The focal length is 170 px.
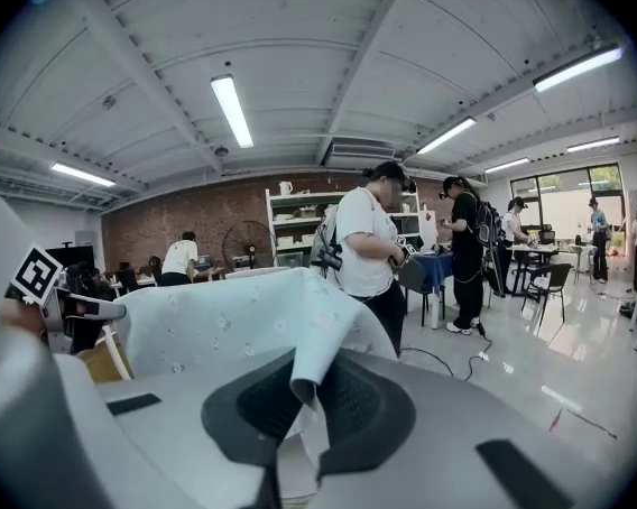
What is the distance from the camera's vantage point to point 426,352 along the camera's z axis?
4.019 ft

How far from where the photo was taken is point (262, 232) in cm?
334.7

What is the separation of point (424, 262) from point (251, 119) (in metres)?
2.90

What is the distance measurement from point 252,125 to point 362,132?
1860 mm

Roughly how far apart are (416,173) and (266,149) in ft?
11.45

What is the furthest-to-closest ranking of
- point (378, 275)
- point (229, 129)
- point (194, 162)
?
point (194, 162), point (229, 129), point (378, 275)

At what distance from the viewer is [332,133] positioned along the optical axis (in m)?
2.40

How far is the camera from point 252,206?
129.94 inches

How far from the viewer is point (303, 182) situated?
348.7 centimetres

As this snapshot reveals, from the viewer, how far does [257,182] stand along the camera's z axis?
3.31 m

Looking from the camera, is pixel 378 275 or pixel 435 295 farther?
pixel 435 295

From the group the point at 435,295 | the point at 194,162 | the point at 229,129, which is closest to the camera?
the point at 435,295

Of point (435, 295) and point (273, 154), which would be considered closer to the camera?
point (435, 295)

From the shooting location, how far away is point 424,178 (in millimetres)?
3942

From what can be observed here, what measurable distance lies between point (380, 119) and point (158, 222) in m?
4.79

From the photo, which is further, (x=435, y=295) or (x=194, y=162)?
(x=194, y=162)

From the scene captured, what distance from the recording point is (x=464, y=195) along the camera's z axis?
1267mm

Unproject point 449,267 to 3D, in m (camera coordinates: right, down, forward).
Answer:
(1.324, 0.114, 1.488)

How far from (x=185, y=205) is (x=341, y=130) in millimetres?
3410

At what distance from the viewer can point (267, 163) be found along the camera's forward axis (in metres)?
3.29

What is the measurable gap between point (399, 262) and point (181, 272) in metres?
2.37

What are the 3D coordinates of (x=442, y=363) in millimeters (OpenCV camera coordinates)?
(1015, 868, 1048)

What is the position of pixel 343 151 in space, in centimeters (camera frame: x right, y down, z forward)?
(46.8, -188.8, 288.0)
